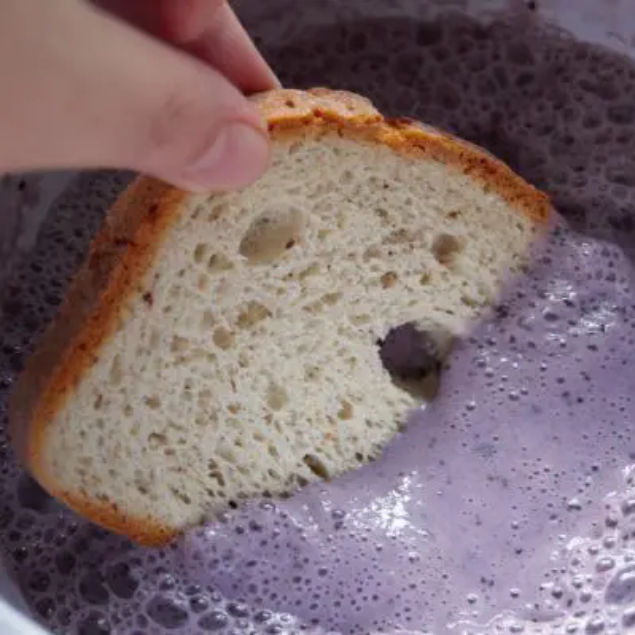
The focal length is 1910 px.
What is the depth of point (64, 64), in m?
0.242
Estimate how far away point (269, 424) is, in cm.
33.2
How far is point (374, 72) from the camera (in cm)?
38.5
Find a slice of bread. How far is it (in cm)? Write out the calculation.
Position in the image: (263, 319)
Opposite edges: (38, 481), (487, 156)
Span in the image = sqrt((487 - 38)**2 + (481 - 156)**2) = 554 px
Physical span ~ 9.5 cm
Distance from the camera = focal length * physical span / span in the image = 1910 * 9.5 / 554 = 32.8 cm
